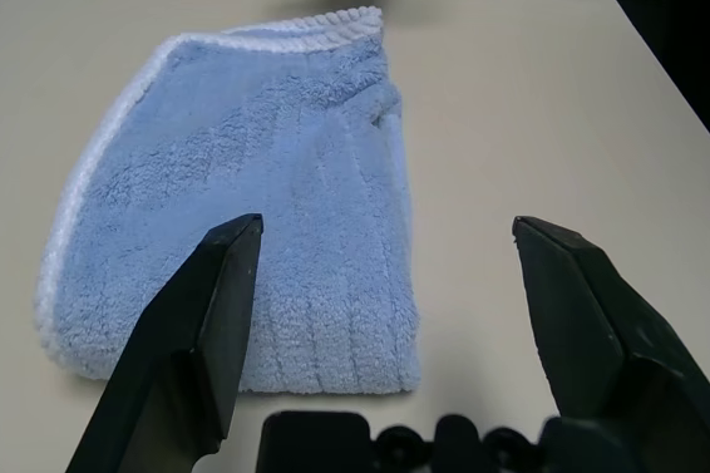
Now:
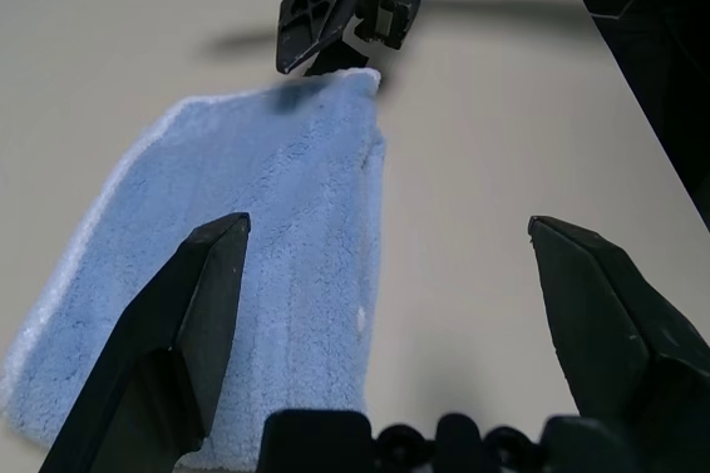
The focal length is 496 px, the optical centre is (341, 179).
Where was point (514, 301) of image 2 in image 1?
[467, 272]
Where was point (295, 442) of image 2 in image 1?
on the gripper
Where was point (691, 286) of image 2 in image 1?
[639, 243]
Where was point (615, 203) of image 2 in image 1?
[568, 169]
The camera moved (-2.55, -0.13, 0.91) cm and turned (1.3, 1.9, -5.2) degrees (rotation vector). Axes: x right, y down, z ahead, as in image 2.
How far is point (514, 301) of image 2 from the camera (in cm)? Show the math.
Match in image 1: (467, 272)
Lens distortion: small
Without the rotation = (467, 272) rotated by (-1.3, -1.9, 5.2) degrees = (441, 293)
Shift in x = 441 − 514 = -73 px
Pixels from centre = 441 − 341 = 100 px
Depth = (focal length × move right − pixels from centre × move ahead) / shift = (496 × (-2.55) − 100 × 0.91) / (-73) = (-1264.8 − 91) / (-73) = -1355.8 / (-73) = 18.6 cm
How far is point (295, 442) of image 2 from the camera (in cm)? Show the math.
Match in image 1: it moves with the camera, so can't triangulate
Estimated depth ≈ 6.1 cm
